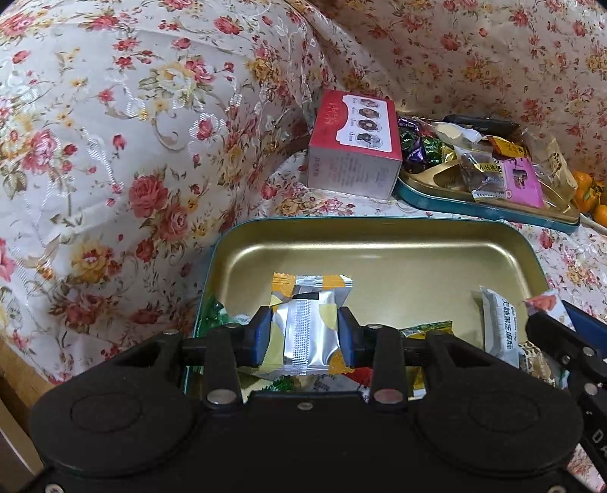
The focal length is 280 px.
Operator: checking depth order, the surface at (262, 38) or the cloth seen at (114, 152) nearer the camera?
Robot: the cloth seen at (114, 152)
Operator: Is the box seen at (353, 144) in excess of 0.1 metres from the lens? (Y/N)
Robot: Y
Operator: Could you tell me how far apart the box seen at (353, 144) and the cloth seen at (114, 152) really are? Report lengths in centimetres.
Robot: 22.4 centimetres
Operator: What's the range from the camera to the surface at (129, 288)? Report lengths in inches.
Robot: 6.0 inches
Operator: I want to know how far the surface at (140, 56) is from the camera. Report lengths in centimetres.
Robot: 13.8 centimetres
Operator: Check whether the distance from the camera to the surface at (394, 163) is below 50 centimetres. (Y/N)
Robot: Y
